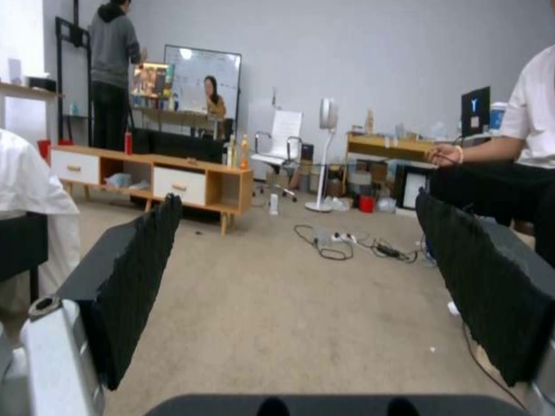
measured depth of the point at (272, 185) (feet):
13.0
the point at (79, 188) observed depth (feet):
8.5
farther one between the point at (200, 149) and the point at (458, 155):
point at (200, 149)
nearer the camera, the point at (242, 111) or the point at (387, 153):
point at (387, 153)
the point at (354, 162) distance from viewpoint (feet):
13.2
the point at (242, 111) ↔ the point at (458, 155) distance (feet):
12.5
